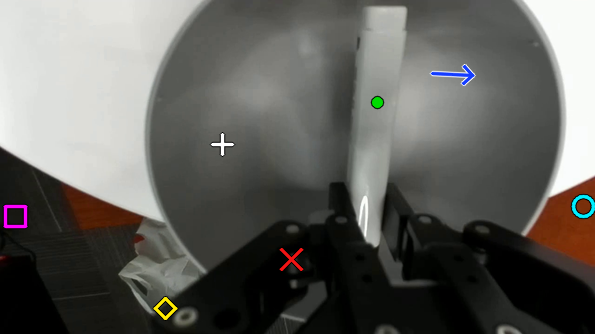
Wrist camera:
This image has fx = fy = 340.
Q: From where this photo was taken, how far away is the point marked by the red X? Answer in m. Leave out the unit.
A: 0.115
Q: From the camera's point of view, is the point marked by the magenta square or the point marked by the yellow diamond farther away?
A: point marked by the magenta square
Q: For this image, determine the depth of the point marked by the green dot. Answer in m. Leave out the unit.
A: 0.140
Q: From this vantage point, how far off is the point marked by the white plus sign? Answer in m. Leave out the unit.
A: 0.173
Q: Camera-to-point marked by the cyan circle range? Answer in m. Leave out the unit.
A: 1.214
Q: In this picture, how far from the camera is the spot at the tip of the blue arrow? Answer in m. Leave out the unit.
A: 0.176
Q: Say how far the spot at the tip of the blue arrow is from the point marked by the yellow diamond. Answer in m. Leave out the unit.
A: 0.173
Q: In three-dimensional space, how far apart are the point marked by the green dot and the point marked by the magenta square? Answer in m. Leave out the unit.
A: 1.286
